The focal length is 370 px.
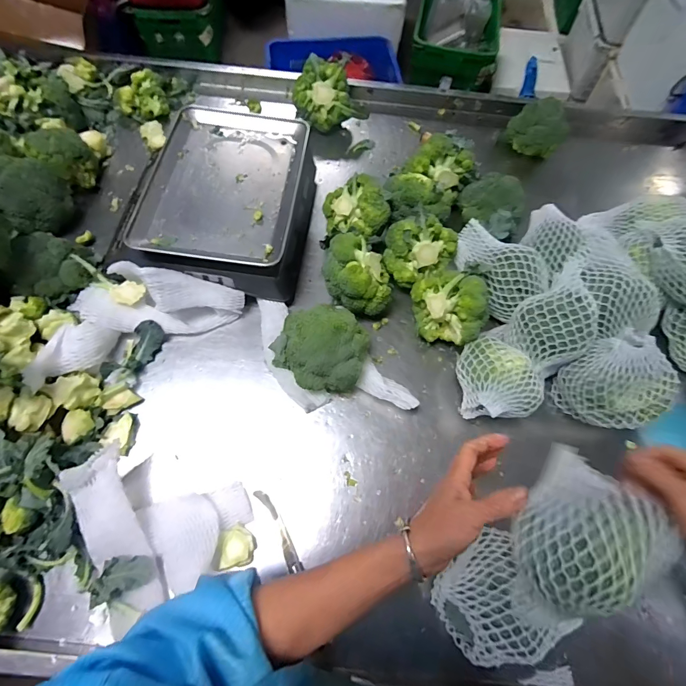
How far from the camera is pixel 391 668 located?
459 millimetres

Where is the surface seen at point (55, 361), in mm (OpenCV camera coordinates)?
(-421, 27, 545)

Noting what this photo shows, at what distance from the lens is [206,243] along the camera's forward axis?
0.584 metres

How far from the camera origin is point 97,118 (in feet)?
2.622

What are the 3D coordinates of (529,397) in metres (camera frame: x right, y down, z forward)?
(0.257, 0.075, 0.510)

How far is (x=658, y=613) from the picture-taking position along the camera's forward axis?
50.0 cm

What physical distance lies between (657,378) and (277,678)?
0.564 meters

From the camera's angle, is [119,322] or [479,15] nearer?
[119,322]

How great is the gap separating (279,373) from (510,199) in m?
0.508

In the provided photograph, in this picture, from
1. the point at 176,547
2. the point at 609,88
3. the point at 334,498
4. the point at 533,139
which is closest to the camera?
the point at 176,547

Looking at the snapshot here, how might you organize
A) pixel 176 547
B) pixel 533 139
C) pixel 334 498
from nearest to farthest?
pixel 176 547 → pixel 334 498 → pixel 533 139

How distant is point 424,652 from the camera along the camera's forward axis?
0.471 metres

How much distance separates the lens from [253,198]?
621 millimetres

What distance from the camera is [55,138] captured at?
65.9 cm

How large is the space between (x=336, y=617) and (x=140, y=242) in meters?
0.544

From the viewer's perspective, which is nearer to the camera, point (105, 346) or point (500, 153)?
point (105, 346)

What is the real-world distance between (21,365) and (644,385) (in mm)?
864

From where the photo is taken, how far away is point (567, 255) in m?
0.616

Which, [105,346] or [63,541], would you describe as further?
[105,346]

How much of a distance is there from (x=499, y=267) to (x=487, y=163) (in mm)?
372

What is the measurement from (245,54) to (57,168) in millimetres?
2197

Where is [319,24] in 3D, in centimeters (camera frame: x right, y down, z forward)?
(-10.6, -144.4, 168.3)

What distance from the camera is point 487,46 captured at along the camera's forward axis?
176.3 centimetres
